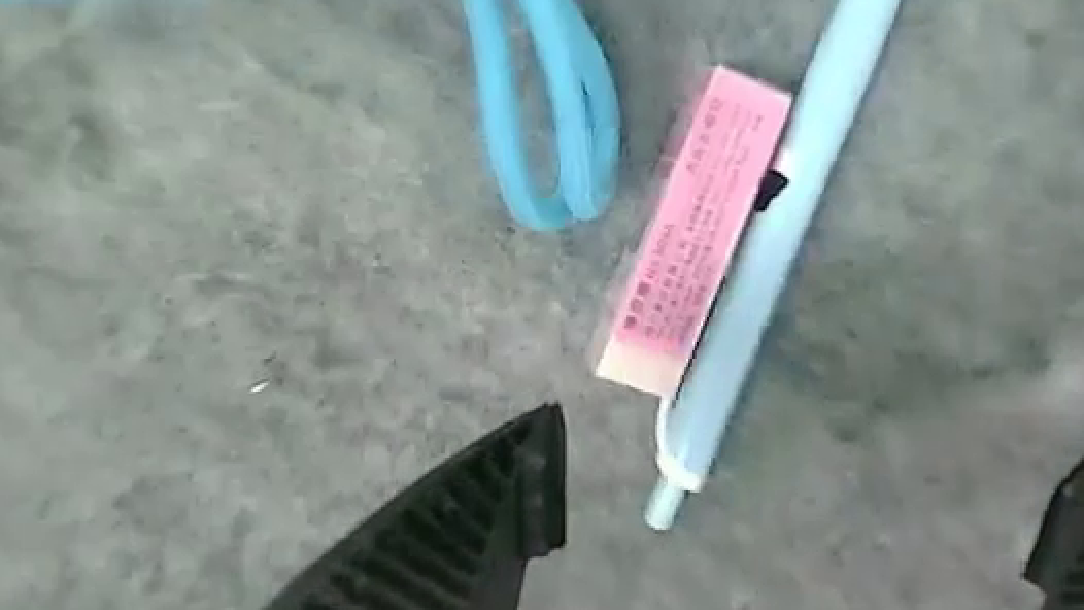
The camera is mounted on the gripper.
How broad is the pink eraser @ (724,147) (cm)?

1.6 centimeters.

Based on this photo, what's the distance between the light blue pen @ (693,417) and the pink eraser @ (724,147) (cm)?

5.1 centimeters.

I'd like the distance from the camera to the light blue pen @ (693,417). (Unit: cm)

17.6 centimeters.

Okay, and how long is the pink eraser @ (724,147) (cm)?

5.9 centimeters.

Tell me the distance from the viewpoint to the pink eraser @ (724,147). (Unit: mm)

164 millimeters.

